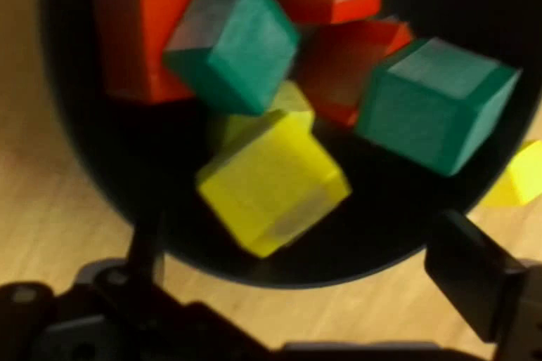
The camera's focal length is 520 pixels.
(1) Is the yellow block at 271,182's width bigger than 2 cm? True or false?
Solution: true
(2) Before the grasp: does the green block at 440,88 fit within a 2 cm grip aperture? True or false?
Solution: false
